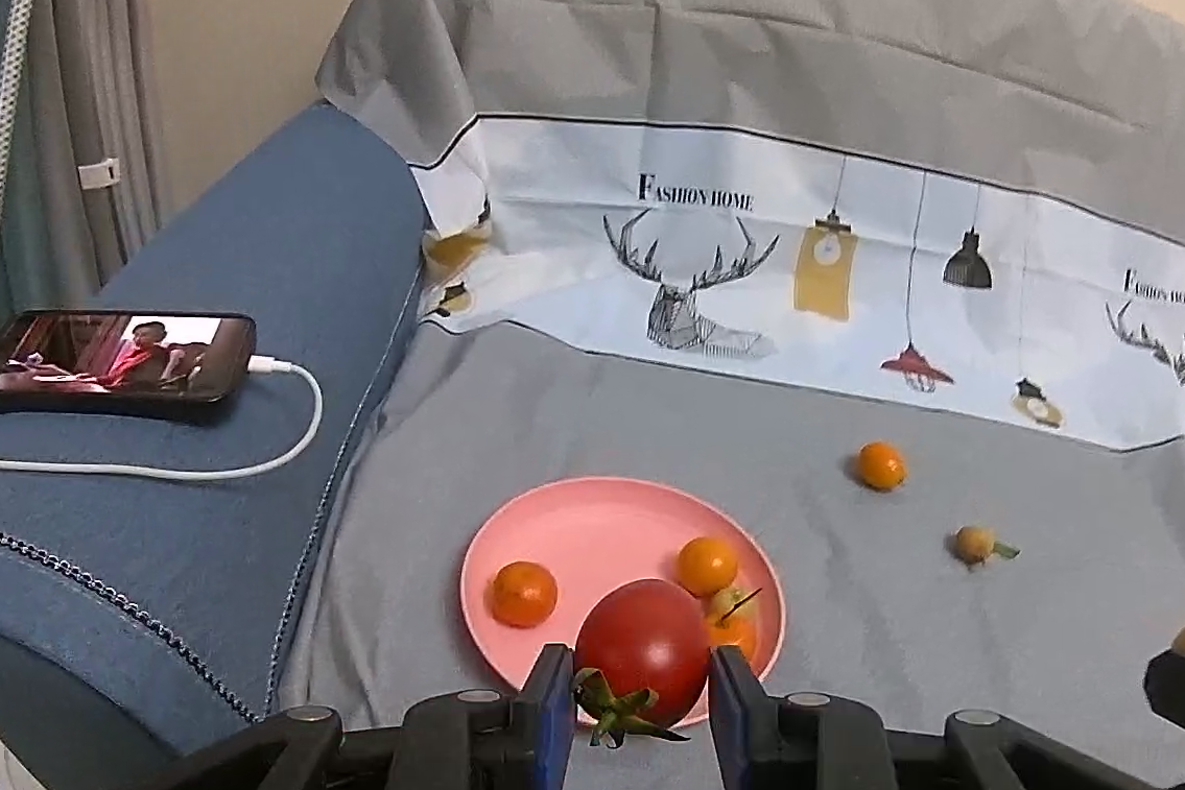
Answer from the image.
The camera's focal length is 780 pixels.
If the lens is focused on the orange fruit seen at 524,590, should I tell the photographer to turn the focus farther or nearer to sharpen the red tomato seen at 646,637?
Nearer.
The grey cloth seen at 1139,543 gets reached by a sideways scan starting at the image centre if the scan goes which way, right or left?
Right.
